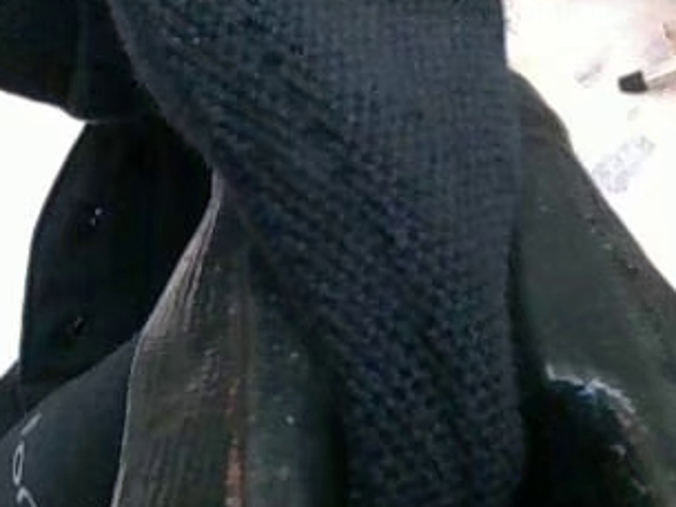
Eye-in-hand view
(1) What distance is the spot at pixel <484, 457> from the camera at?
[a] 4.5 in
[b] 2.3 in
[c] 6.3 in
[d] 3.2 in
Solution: b
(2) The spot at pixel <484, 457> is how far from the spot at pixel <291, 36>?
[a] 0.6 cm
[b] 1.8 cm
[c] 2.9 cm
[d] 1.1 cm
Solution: c
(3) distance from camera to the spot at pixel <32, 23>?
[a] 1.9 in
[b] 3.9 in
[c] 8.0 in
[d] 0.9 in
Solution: b
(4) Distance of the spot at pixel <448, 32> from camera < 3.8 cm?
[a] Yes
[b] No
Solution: b
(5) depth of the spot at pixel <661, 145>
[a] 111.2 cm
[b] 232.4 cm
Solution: a
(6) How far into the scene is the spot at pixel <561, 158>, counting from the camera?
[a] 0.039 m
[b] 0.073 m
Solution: b
